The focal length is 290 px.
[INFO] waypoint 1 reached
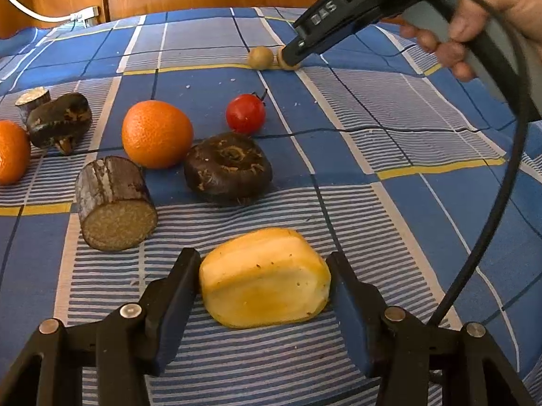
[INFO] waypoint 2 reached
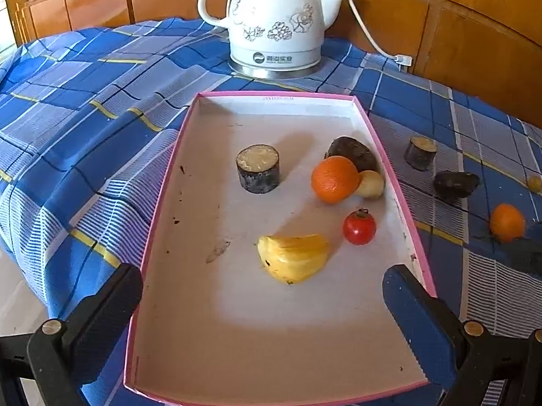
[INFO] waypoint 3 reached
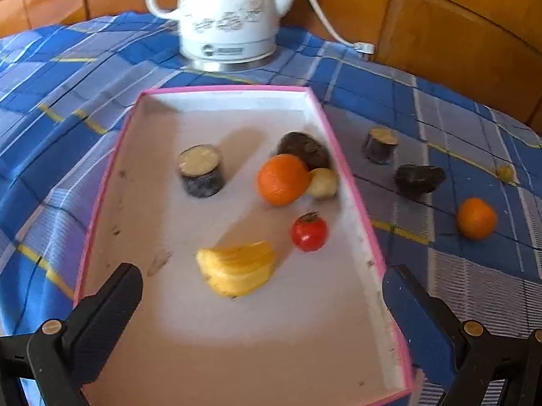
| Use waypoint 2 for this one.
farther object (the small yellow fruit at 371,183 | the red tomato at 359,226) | the small yellow fruit |
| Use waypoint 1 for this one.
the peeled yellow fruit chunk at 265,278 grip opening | 47 millimetres |
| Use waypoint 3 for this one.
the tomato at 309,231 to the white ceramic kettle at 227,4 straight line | 302 millimetres |
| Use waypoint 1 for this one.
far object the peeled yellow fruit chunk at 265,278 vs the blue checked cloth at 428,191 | the blue checked cloth |
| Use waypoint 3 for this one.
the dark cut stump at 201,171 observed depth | 213 millimetres |
